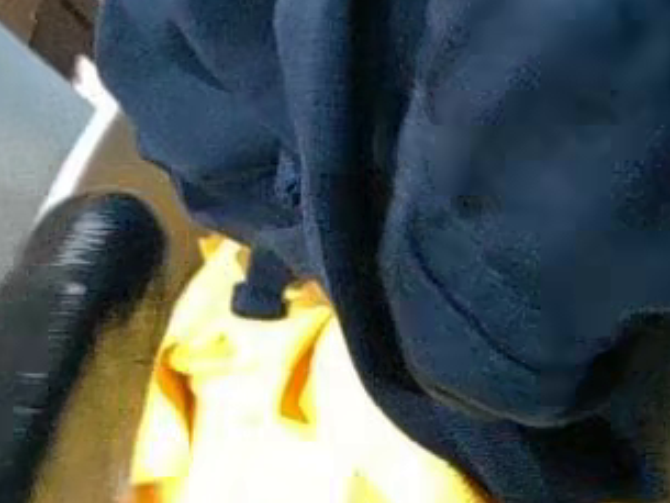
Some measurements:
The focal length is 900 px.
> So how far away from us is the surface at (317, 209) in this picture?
Its depth is about 12 cm.
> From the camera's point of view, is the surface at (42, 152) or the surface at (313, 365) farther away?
Farther: the surface at (42, 152)
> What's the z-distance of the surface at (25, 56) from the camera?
43 cm or so.
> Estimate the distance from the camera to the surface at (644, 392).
About 9 cm from the camera.
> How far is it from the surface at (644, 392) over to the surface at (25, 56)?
Just about 40 cm.
